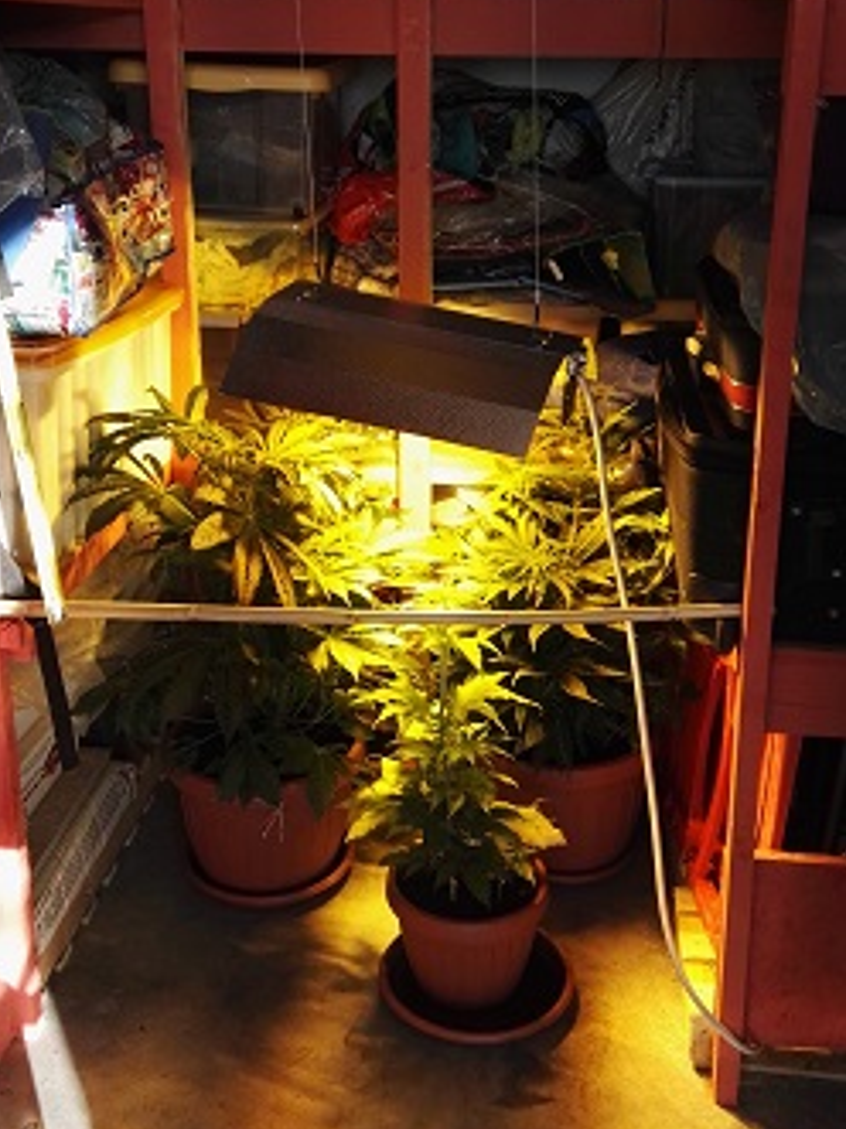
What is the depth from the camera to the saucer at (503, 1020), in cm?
208.2
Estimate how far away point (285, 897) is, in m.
2.392
